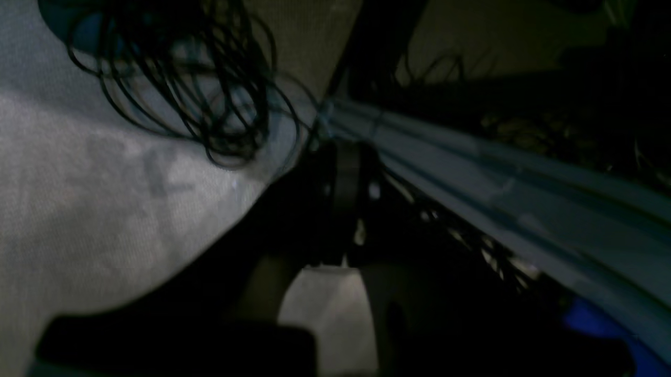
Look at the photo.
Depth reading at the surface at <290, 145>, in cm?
67.6
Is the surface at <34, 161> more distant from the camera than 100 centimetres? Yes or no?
No
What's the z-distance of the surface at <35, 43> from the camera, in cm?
49.7
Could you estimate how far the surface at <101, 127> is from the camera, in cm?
56.6
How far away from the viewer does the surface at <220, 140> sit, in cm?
62.4
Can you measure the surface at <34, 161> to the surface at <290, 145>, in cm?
50.5
